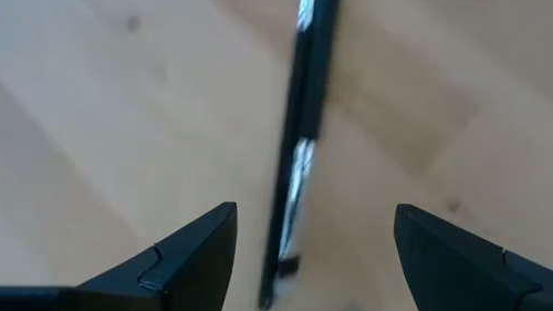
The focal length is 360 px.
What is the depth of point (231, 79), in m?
0.141
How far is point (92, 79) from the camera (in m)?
0.156
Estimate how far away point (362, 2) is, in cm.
12.9
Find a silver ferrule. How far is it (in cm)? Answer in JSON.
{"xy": [302, 164], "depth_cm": 13.3}
